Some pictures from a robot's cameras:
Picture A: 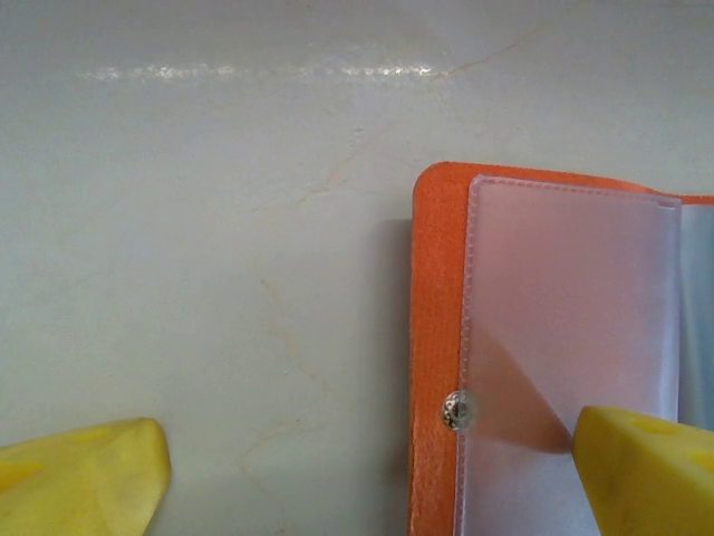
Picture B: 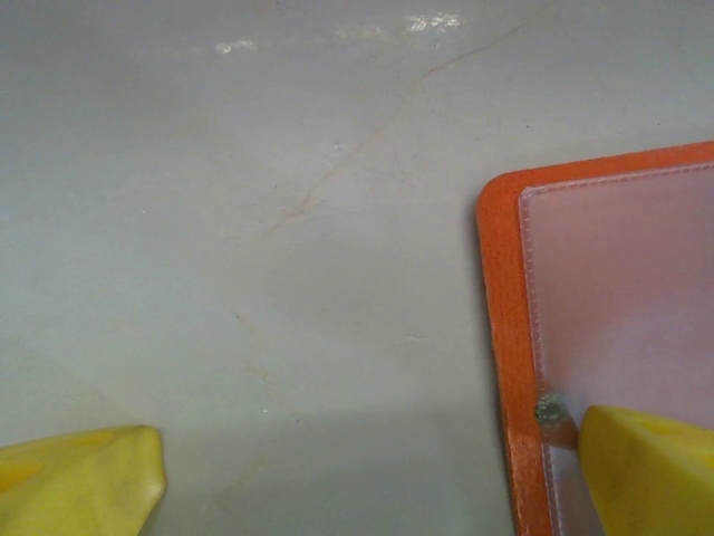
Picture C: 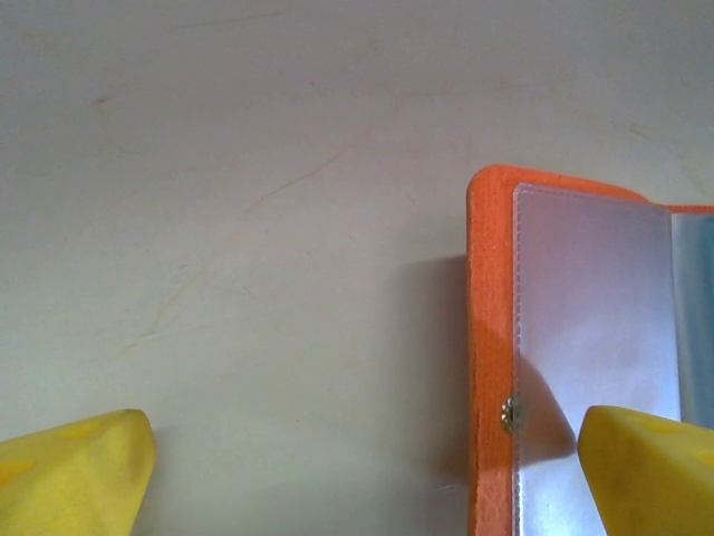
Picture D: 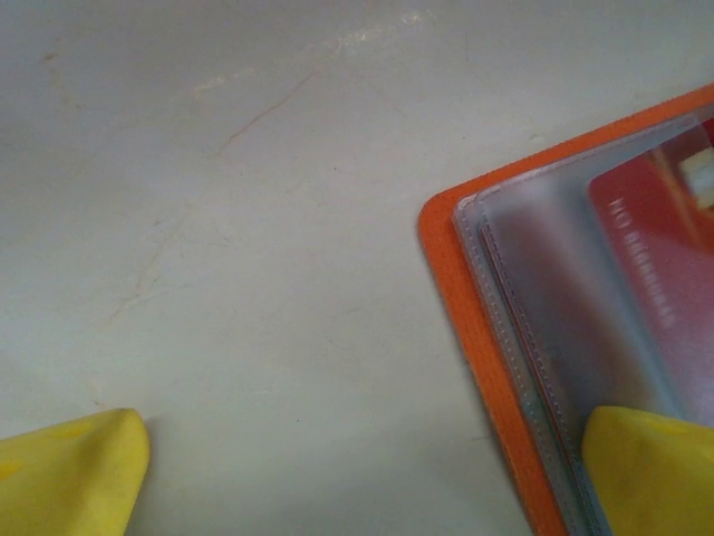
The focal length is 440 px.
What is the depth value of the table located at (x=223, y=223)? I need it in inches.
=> ~3.9 in
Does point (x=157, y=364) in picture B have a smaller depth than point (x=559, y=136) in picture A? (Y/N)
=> Y
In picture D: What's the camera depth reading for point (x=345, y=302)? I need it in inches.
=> ~3.9 in
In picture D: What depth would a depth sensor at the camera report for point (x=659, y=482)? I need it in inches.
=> ~2.8 in
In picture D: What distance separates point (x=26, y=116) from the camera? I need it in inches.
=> ~3.9 in
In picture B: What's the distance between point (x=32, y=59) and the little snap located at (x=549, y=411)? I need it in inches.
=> ~5.1 in
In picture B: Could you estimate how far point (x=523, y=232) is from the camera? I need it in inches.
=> ~3.7 in
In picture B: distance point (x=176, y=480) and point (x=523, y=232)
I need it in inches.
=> ~3.6 in
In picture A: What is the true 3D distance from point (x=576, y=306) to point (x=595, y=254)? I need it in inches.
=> ~0.5 in
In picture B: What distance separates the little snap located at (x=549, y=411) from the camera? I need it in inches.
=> ~3.7 in
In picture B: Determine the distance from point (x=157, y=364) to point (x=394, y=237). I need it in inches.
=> ~2.2 in
